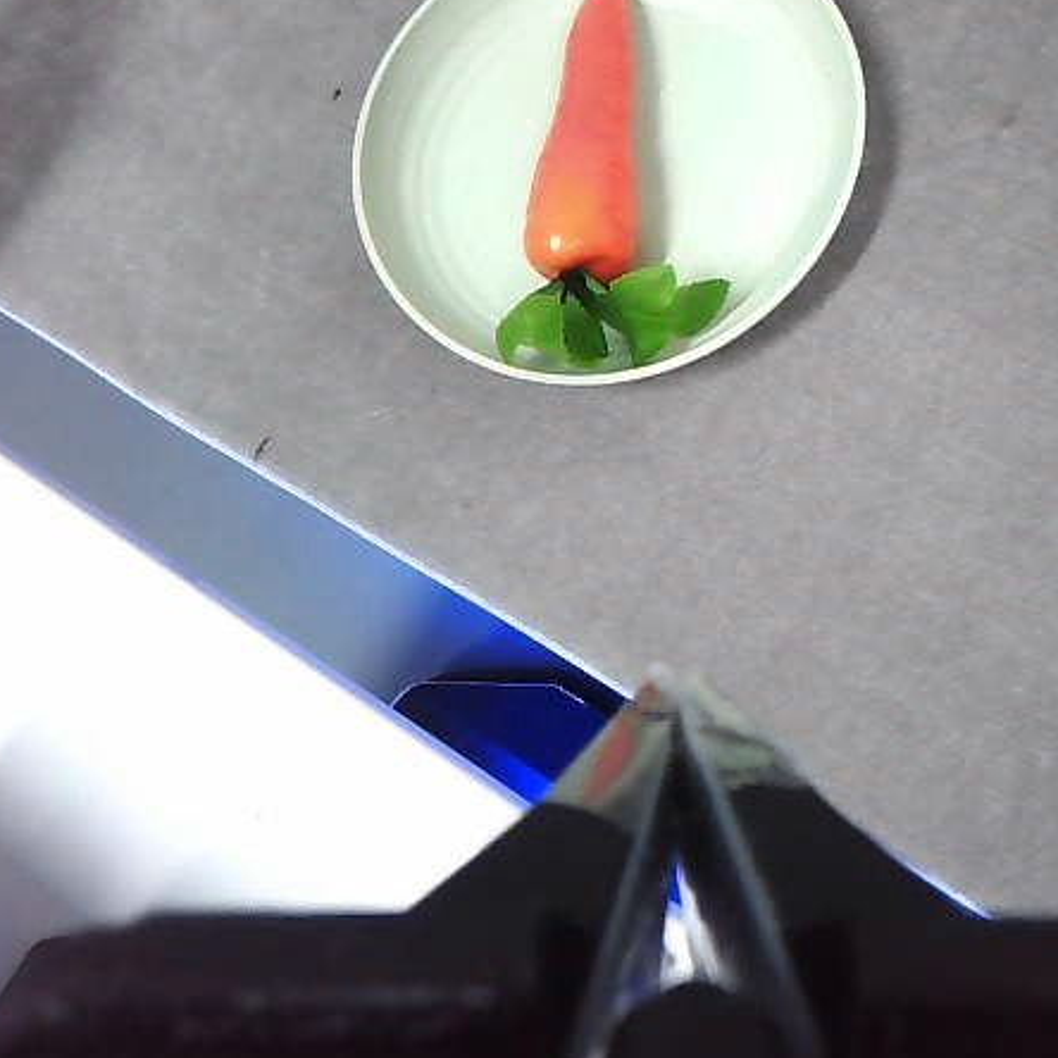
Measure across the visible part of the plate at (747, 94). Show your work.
Actual size: about 19.9 cm
Edge pixels: (353, 156), (861, 156)
Size in the image = 861 - 353 = 508 px
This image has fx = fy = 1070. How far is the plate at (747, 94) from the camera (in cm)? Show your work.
Distance = focal length * actual size / size in the image = 1070 * 19.9 / 508 = 41.9 cm
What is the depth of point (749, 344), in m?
0.400
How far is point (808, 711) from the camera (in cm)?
36.3
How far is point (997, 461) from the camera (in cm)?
37.1
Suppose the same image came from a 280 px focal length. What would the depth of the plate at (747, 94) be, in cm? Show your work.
Distance = focal length * actual size / size in the image = 280 * 19.9 / 508 = 11.0 cm
